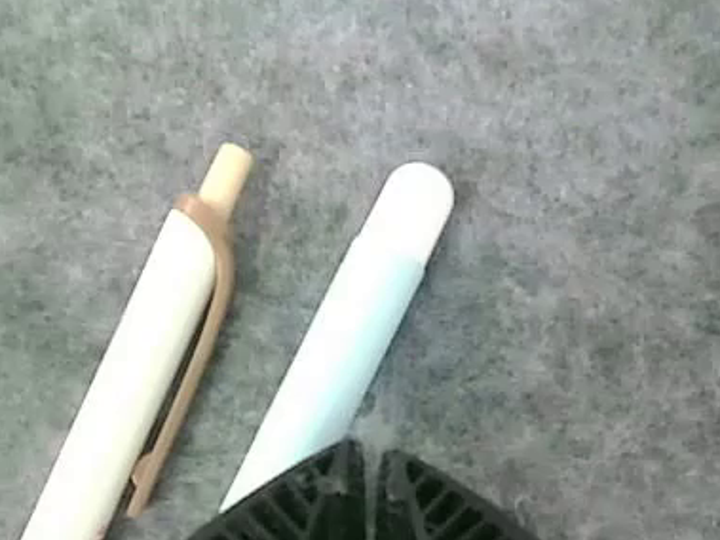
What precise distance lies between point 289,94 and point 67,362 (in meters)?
0.056

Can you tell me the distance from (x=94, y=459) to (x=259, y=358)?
0.094 feet

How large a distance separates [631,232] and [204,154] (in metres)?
0.071

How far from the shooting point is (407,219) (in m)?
0.132

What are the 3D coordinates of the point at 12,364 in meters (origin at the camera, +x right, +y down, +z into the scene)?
(-0.055, 0.015, 0.141)

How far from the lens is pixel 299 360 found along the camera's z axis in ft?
0.428

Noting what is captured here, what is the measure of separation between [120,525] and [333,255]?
0.177 feet

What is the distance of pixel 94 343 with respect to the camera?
0.141 m

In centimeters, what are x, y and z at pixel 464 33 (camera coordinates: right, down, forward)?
(1.8, -4.0, 14.6)

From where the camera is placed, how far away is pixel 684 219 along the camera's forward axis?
0.137m

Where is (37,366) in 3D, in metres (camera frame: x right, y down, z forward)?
(-0.051, 0.015, 0.141)

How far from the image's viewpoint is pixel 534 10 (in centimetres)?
14.6

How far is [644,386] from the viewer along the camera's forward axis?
13.3 centimetres

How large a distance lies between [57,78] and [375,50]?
0.053 m

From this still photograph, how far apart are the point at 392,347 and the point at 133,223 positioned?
47 mm

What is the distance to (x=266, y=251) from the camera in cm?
14.2

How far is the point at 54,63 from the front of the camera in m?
0.150

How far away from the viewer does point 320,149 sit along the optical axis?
14.4 centimetres
